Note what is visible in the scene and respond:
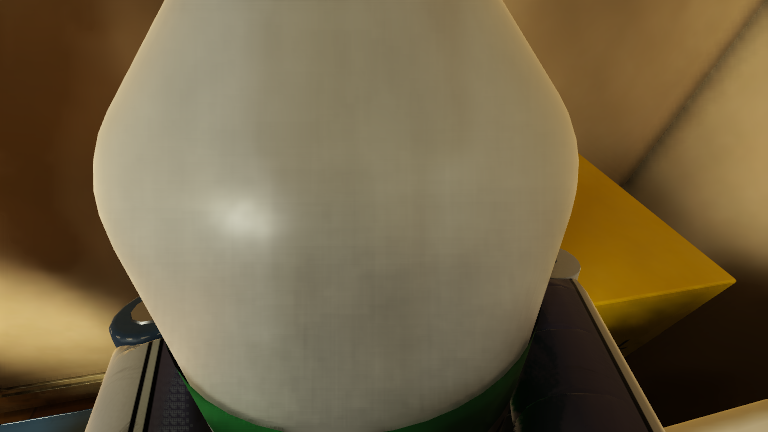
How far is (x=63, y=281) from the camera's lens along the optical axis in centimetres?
52.5

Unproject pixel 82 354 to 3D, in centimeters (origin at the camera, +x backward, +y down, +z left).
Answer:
(-67.9, 31.2, 67.9)

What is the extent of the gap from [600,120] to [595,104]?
4.1 centimetres

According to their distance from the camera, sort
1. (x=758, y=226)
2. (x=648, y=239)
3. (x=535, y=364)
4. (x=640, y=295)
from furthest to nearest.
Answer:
(x=758, y=226) → (x=648, y=239) → (x=640, y=295) → (x=535, y=364)

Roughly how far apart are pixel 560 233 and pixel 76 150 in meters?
0.55

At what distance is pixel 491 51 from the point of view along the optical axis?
0.094 ft

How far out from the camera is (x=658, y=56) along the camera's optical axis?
46.2 cm

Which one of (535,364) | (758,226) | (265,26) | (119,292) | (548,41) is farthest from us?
(119,292)

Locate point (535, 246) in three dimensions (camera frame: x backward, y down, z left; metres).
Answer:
(-0.030, 0.003, -0.015)

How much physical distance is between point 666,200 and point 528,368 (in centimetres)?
74.5

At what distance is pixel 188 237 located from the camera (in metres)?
0.02

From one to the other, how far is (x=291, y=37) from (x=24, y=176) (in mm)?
592

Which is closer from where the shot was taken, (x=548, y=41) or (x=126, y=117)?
(x=126, y=117)

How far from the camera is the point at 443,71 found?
2.6 cm

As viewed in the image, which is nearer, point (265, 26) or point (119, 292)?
point (265, 26)

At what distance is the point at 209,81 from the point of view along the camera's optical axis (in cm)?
2.5

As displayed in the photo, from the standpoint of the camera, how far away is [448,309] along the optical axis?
0.03 meters

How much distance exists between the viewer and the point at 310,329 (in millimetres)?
26

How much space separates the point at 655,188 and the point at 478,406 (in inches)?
30.34

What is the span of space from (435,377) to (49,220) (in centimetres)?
64.3

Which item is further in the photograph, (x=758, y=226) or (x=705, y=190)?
(x=705, y=190)

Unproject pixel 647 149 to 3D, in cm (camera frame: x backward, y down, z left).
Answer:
(-59.7, -13.2, -52.2)

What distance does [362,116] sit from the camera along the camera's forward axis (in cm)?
2.3
